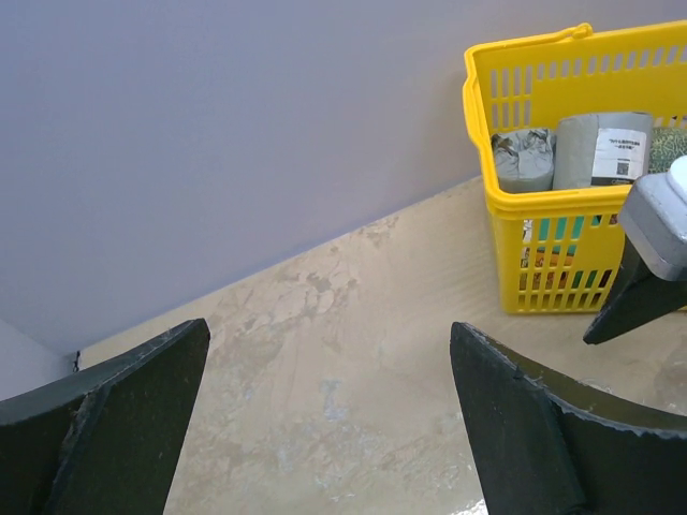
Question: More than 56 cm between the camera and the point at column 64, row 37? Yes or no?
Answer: no

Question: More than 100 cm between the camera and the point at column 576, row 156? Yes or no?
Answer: no

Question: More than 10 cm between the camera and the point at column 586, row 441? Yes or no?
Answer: no

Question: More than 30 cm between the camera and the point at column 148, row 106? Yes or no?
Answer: yes

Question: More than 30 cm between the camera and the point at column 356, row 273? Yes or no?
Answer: yes

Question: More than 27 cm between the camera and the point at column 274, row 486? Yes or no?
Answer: yes

